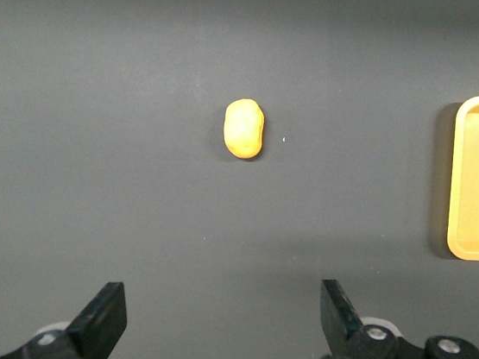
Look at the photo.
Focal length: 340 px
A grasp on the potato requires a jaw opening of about 62 mm.
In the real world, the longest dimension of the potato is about 93 mm.
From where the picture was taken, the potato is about 511 mm away.
